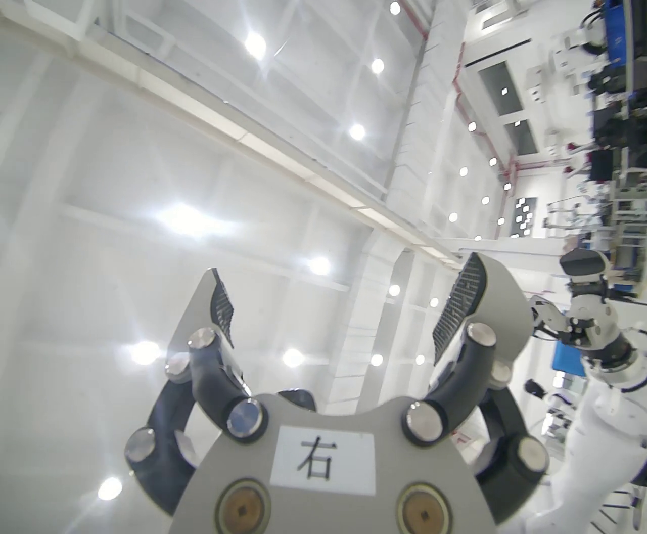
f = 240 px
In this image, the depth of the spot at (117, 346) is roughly 2175 mm.
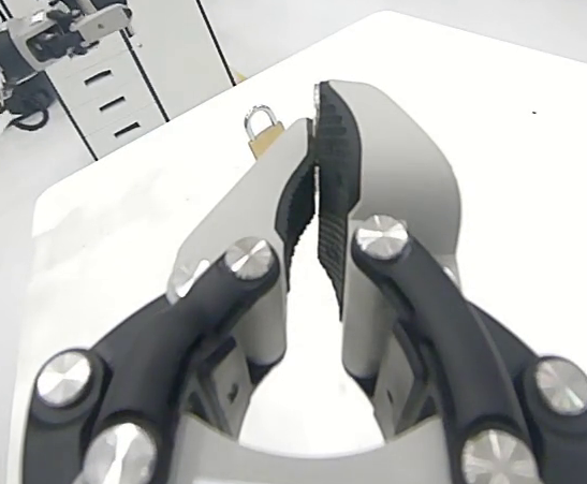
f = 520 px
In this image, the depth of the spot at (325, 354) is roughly 365 mm.
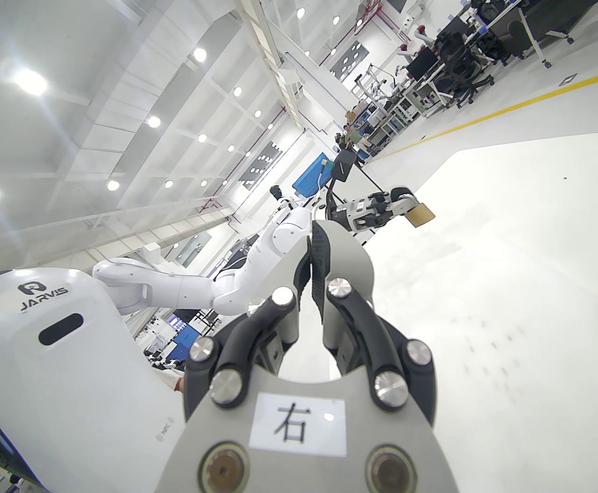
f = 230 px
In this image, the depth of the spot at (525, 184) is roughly 349 mm.
